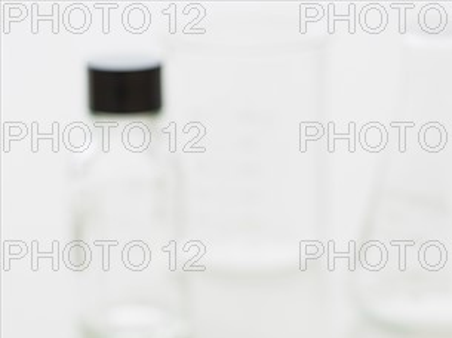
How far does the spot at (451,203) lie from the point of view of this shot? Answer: Approximately 1.166 m
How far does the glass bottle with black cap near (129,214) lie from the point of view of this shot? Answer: Approximately 1.161 m
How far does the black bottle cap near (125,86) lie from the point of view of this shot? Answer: Approximately 1.085 m
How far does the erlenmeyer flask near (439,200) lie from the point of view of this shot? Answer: Approximately 1.167 m
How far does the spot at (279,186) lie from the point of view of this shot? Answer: Approximately 1.243 m
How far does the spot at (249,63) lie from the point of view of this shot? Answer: Approximately 1.219 m
